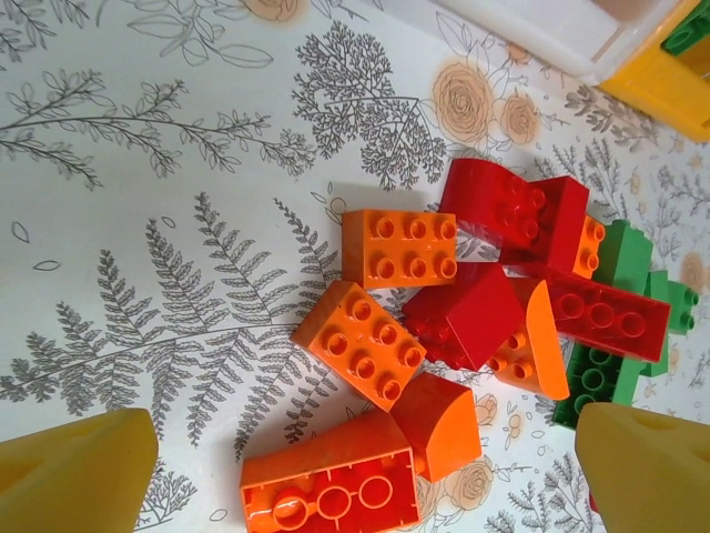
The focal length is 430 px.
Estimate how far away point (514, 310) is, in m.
0.195
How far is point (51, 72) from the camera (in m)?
0.135
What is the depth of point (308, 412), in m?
0.182
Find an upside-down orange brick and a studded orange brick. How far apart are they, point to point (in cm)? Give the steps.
Upside-down orange brick: pixel (331, 489), depth ≈ 16.5 cm
Studded orange brick: pixel (361, 345), depth ≈ 17.1 cm
Gap in the image plane ≈ 5.5 cm
Depth gap = 17.1 − 16.5 = 0.6 cm
Distance = √(gap in the image plane² + depth gap²) = √(5.5² + 0.6²) = 5.5 cm
